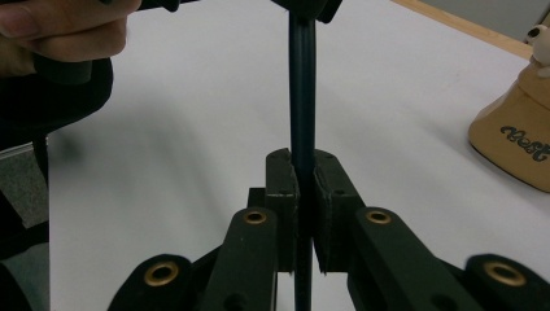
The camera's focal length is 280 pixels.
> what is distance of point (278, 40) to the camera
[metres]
0.37 metres
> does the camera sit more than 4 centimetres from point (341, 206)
Yes
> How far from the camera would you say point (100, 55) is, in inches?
6 inches
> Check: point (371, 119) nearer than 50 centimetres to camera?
Yes
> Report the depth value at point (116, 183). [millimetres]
210 millimetres
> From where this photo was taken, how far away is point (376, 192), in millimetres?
206 millimetres
